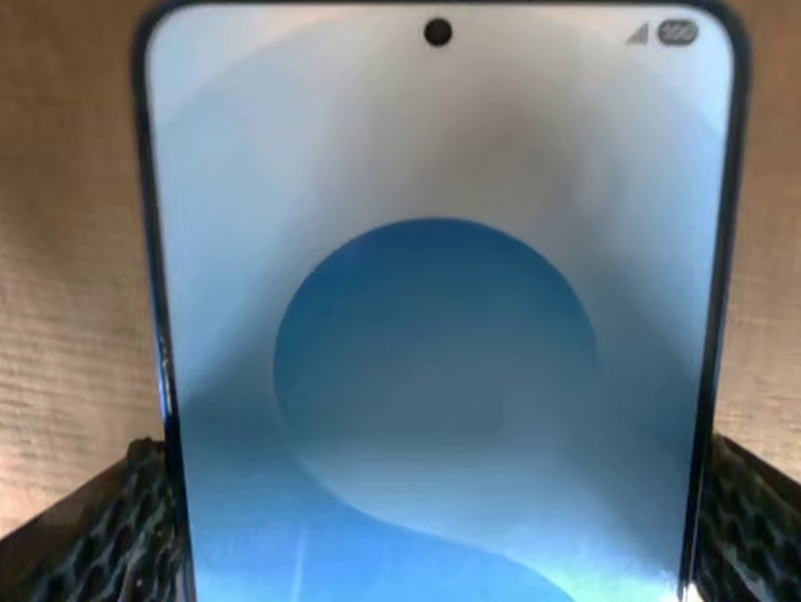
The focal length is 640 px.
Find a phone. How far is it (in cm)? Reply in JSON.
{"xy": [443, 157], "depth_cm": 7.1}
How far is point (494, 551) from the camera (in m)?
0.09
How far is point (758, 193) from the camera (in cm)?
8.9
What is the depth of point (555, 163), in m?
0.07
